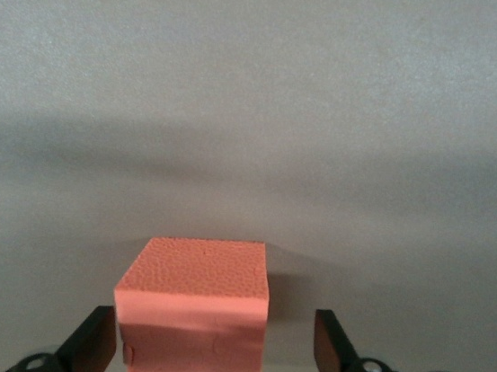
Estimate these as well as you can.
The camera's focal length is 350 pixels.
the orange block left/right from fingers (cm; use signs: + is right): -0.6
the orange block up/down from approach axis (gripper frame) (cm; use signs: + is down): -3.0
